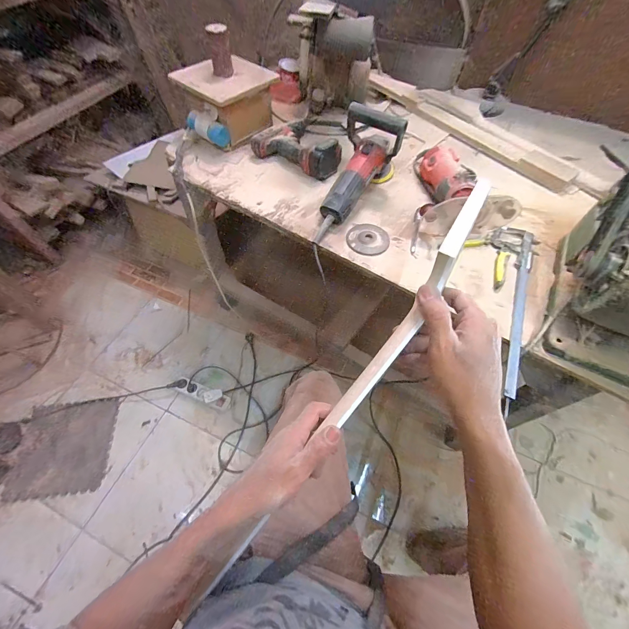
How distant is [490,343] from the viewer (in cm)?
28.0

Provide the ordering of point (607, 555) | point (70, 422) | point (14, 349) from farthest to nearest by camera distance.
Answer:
point (14, 349) > point (70, 422) > point (607, 555)

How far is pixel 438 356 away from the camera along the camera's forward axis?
283 mm

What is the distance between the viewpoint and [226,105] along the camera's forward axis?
0.704 m

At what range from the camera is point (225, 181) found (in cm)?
73.7

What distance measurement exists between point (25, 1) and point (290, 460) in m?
1.787

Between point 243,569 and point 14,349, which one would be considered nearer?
point 243,569

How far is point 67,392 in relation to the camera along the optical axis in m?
1.173

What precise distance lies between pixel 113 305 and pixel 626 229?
1.646 metres

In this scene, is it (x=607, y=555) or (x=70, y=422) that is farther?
(x=70, y=422)

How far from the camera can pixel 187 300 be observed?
1.415 metres

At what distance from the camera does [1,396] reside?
3.632 ft

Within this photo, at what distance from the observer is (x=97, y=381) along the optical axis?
118.4 centimetres

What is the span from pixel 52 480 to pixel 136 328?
0.585m

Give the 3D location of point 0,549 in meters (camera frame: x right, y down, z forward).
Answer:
(-0.930, 0.697, 0.906)

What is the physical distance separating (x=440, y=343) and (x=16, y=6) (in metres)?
1.788

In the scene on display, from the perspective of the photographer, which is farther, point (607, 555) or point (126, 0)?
point (126, 0)

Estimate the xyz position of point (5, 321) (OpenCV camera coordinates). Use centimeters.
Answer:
(-130.0, 2.9, 128.7)

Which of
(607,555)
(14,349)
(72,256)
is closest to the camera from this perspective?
(607,555)

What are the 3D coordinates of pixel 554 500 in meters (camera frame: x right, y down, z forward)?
(0.786, 0.610, 1.001)

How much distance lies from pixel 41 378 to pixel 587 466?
199.2cm

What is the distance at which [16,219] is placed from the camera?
50.63 inches

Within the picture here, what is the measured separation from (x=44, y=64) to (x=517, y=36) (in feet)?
5.536
